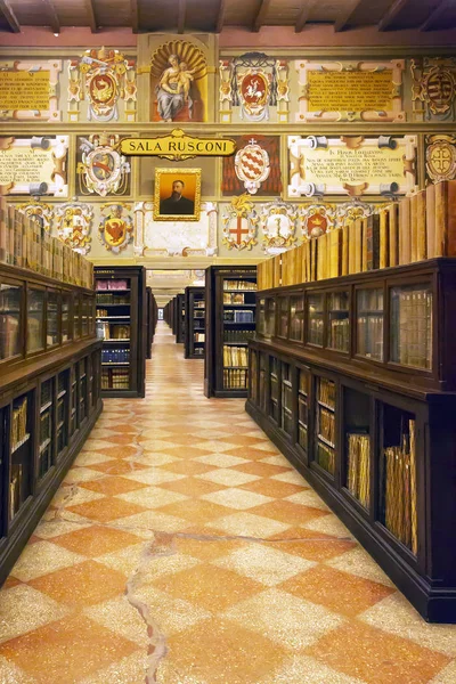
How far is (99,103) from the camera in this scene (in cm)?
994

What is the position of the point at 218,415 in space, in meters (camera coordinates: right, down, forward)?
(-0.13, 1.00, 7.95)

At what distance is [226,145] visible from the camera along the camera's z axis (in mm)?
9945

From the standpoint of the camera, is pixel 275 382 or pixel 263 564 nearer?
pixel 263 564

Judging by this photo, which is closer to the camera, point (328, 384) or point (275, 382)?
point (328, 384)

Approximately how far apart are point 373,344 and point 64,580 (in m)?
2.13

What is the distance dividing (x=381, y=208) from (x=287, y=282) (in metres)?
4.84

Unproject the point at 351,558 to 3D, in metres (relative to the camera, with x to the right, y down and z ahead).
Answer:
(0.68, 1.19, 3.21)

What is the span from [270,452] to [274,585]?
2.97m

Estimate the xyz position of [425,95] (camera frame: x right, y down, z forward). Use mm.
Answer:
(3388, -4227, 9961)

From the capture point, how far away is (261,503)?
418cm

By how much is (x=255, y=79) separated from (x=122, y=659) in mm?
9803

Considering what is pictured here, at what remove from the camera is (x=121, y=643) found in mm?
2299

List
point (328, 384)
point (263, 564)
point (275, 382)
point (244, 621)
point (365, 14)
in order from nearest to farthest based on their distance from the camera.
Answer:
1. point (244, 621)
2. point (263, 564)
3. point (328, 384)
4. point (275, 382)
5. point (365, 14)

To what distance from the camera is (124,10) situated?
31.4 feet

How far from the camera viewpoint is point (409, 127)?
9.98 meters

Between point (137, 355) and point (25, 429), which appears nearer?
point (25, 429)

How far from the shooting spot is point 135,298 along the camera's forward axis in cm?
963

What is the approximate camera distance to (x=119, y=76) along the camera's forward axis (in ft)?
32.8

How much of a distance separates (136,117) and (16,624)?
9.08m

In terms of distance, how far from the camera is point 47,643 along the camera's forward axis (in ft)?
7.57

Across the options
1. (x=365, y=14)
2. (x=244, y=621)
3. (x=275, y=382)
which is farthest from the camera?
(x=365, y=14)

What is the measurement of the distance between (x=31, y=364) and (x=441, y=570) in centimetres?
262
